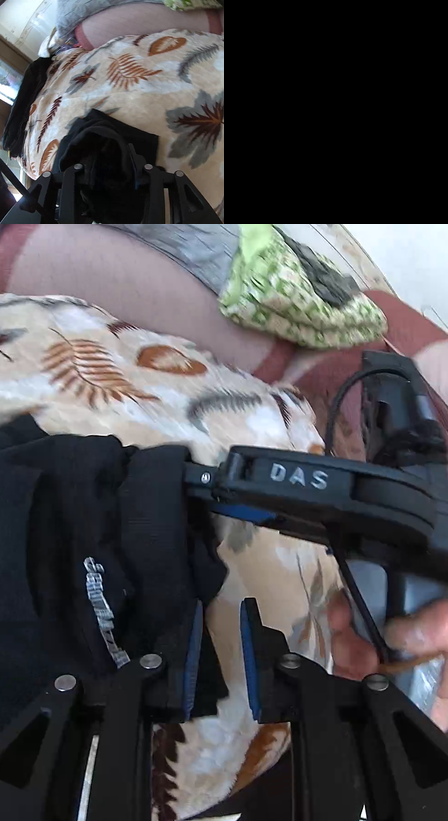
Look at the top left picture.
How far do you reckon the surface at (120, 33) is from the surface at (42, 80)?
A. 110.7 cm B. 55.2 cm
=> B
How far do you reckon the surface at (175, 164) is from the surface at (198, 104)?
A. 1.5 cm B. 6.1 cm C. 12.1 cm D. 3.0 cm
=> C
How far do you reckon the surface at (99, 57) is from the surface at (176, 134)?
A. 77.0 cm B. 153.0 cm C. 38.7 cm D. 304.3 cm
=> C
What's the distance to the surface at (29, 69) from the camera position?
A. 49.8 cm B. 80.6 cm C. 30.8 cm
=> A
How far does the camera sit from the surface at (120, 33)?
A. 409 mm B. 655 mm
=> A
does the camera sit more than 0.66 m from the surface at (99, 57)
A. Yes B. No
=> B
